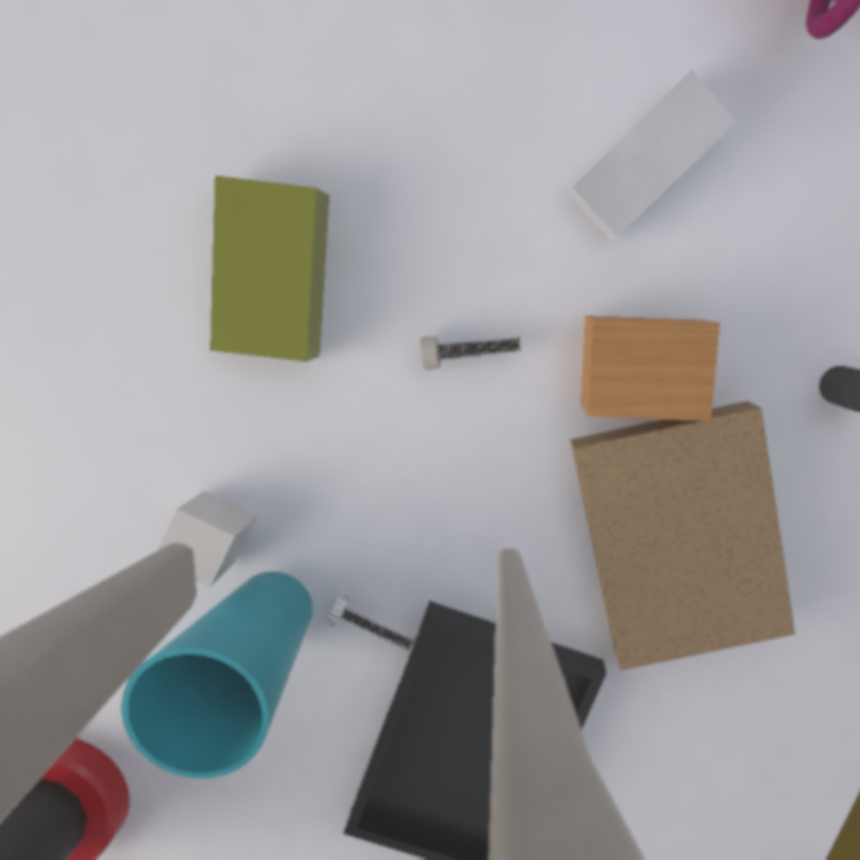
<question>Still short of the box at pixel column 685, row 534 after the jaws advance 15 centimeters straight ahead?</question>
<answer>Yes.</answer>
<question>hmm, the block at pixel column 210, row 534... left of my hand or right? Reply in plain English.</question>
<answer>To reach the block at pixel column 210, row 534, the hand has to go left.</answer>
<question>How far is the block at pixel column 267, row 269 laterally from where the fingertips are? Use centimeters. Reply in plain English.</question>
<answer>The lateral offset of the block at pixel column 267, row 269 from the gripper fingertips is 9.7 centimeters left.</answer>
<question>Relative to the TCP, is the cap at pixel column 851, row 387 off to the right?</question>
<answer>Yes.</answer>
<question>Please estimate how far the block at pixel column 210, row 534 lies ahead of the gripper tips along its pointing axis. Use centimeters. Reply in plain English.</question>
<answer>In the gripper's forward direction, the gap from the tips to the block at pixel column 210, row 534 measures 25.0 centimeters.</answer>
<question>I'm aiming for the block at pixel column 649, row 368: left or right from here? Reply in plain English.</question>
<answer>The side of the gripper that the block at pixel column 649, row 368 is on is the right.</answer>
